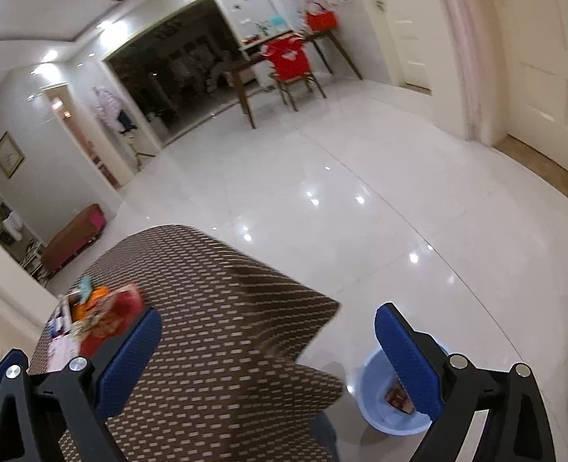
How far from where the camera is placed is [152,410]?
191mm

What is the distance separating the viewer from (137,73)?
392.3 centimetres

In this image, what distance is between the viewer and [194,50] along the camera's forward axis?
4072mm

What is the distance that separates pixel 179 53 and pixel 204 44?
0.513 metres

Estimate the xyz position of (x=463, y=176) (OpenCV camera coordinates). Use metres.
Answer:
(0.941, -0.286, 1.147)

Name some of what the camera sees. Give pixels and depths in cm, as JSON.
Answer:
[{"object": "reddish-brown wrapper", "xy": [399, 399], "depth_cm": 60.5}]

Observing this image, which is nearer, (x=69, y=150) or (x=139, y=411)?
(x=139, y=411)

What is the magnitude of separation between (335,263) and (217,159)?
6.178 feet

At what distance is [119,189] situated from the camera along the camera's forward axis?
12.312 feet

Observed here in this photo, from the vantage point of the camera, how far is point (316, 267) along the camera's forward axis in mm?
1161

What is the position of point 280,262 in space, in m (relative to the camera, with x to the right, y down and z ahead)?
(-0.014, 0.149, 1.265)

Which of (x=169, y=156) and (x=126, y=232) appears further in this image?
(x=169, y=156)

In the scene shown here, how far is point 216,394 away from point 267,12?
15.783ft

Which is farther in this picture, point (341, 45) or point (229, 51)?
point (229, 51)

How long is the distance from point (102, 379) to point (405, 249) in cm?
112.4

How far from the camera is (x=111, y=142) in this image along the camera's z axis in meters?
3.488

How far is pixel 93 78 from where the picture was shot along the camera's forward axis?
3.103 m

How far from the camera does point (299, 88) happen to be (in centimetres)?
319.5
